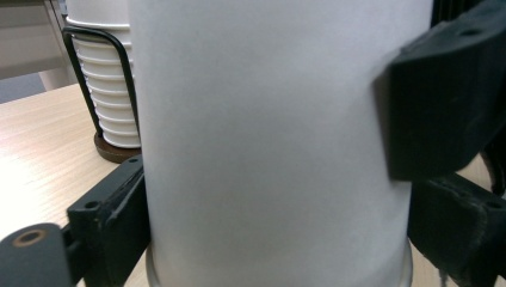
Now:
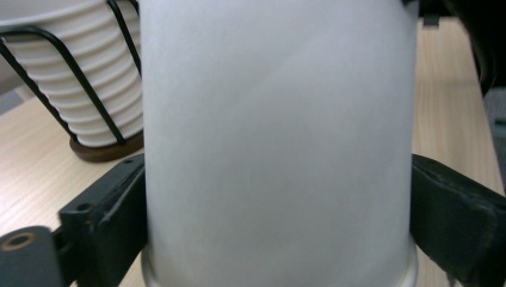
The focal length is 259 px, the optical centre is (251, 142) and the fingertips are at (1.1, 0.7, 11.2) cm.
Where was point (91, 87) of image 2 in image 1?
[135, 93]
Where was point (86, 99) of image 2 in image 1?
[127, 103]
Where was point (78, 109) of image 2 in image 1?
[116, 109]
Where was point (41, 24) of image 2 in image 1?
[111, 31]
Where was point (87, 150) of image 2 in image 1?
[110, 148]
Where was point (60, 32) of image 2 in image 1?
[126, 41]
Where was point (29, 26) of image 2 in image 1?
[100, 30]
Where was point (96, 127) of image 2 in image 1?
[126, 129]
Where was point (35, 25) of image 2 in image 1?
[106, 31]
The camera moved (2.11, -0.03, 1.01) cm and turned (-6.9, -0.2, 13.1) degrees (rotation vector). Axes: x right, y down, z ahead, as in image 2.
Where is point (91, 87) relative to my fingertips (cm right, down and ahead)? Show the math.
Match in image 1: (135, 93)
Lens distortion: small
Without the rotation = (135, 93) rotated by (6.9, 0.2, -13.1) degrees = (121, 89)
Parallax in x = 121 − 91 = 30 px
Pixels from centre = 121 − 251 = -130 px
Depth = (focal length × move right − pixels from centre × move ahead) ÷ parallax = (259 × 2.11 − (-130) × 1.01) ÷ 30 = (546.49 − (-131.3)) ÷ 30 = 677.79 ÷ 30 = 22.6 cm
Right of the camera = (x − centre x) × depth ÷ focal length = (91 − 251) × 22.6 ÷ 259 = -14.0 cm
Down from the camera = (y − centre y) × depth ÷ focal length = (87 − 142) × 22.6 ÷ 259 = -4.8 cm
Offset = (right, down, depth) − fingertips = (-14.0, -4.8, 22.6) − (1.1, 0.7, 11.2) = (-15.1, -5.5, 11.4) cm
Between the fingers? no
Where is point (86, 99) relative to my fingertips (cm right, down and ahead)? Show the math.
Match in image 1: (127, 103)
Lens distortion: small
Without the rotation = (127, 103) rotated by (6.9, 0.2, -13.1) degrees = (116, 101)
Parallax in x = 116 − 86 = 30 px
Pixels from centre = 116 − 251 = -135 px
Depth = (focal length × move right − pixels from centre × move ahead) ÷ parallax = (259 × 2.11 − (-135) × 1.01) ÷ 30 = (546.49 − (-136.35)) ÷ 30 = 682.84 ÷ 30 = 22.8 cm
Right of the camera = (x − centre x) × depth ÷ focal length = (86 − 251) × 22.8 ÷ 259 = -14.5 cm
Down from the camera = (y − centre y) × depth ÷ focal length = (99 − 142) × 22.8 ÷ 259 = -3.8 cm
Offset = (right, down, depth) − fingertips = (-14.5, -3.8, 22.8) − (1.1, 0.7, 11.2) = (-15.6, -4.5, 11.6) cm
Between the fingers? no
